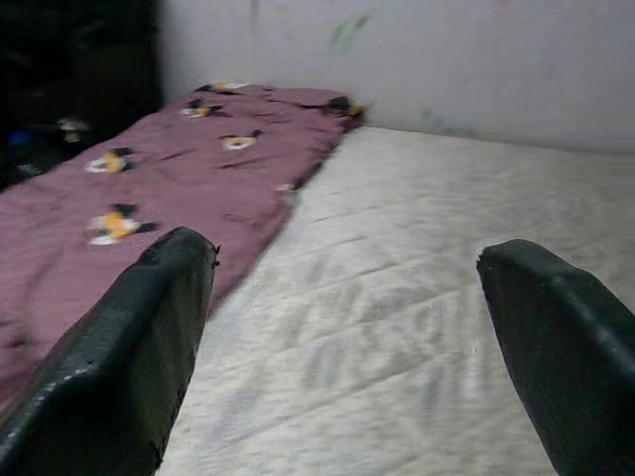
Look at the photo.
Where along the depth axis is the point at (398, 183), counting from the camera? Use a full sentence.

The camera sees the point at (398, 183) at a depth of 97 centimetres.

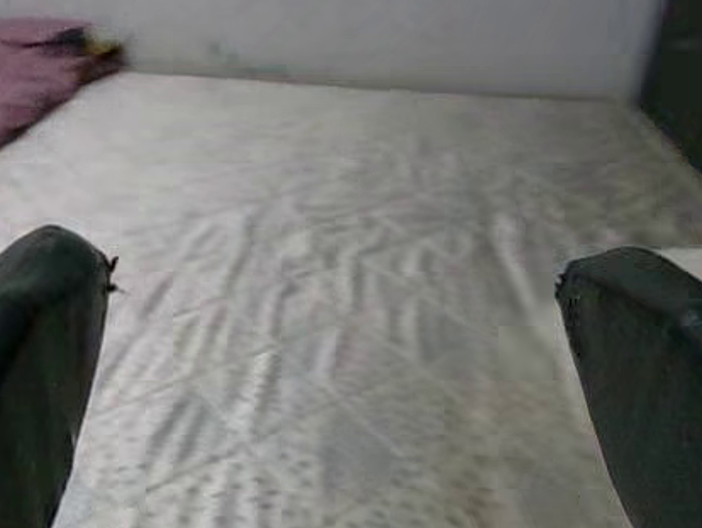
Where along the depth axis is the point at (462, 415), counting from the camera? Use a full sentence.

The camera sees the point at (462, 415) at a depth of 63 centimetres.

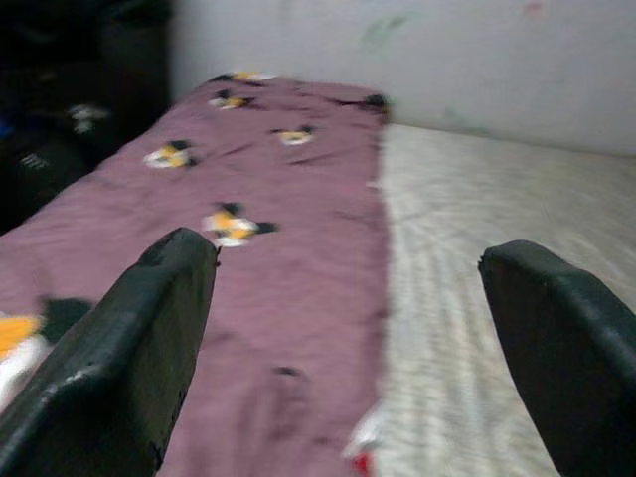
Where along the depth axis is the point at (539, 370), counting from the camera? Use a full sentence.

The camera sees the point at (539, 370) at a depth of 8 centimetres.

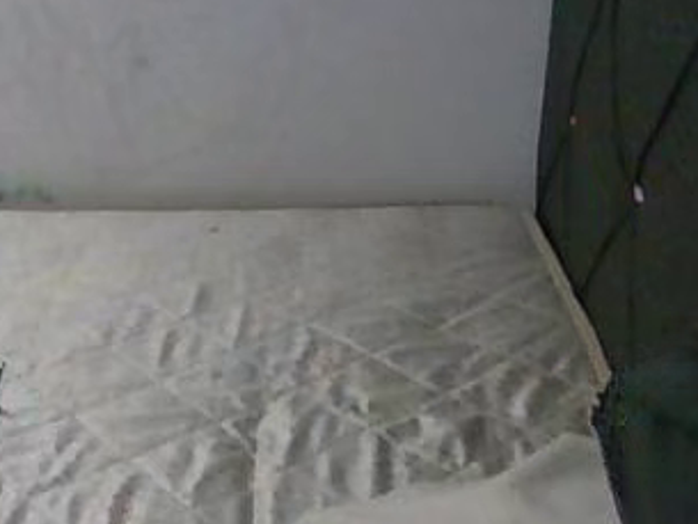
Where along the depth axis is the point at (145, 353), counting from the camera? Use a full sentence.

The camera sees the point at (145, 353) at a depth of 93 centimetres.

